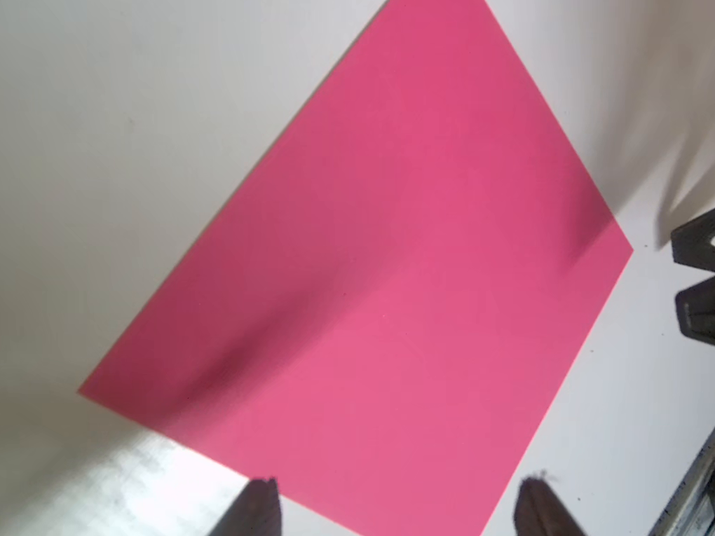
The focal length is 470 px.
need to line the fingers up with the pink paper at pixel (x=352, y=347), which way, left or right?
left
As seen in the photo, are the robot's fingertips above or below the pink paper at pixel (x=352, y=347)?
below
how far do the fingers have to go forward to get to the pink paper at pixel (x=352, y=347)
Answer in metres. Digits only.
0.046
